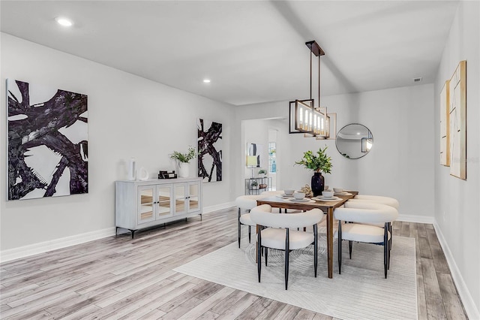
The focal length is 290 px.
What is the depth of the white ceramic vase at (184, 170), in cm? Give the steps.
Opposite edges: (184, 162), (184, 177)
Actual span ~ 28.8 cm
Span in pixels = 177 - 162 = 15 px
Distance from the camera = focal length * actual span / span in pixels = 290 * 28.8 / 15 = 556.8 cm
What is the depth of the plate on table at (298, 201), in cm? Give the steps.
Opposite edges: (287, 200), (314, 200)
Actual span ~ 30.1 cm
Span in pixels = 314 - 287 = 27 px
Distance from the camera = focal length * actual span / span in pixels = 290 * 30.1 / 27 = 323.3 cm
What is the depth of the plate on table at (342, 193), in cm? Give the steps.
Opposite edges: (333, 193), (351, 194)
Actual span ~ 23.9 cm
Span in pixels = sqrt((351 - 333)**2 + (194 - 193)**2) = 18 px
Distance from the camera = focal length * actual span / span in pixels = 290 * 23.9 / 18 = 385.1 cm
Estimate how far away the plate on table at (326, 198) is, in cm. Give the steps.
Opposite edges: (312, 198), (343, 199)
Actual span ~ 34.3 cm
Span in pixels = sqrt((343 - 312)**2 + (199 - 198)**2) = 31 px
Distance from the camera = focal length * actual span / span in pixels = 290 * 34.3 / 31 = 320.9 cm
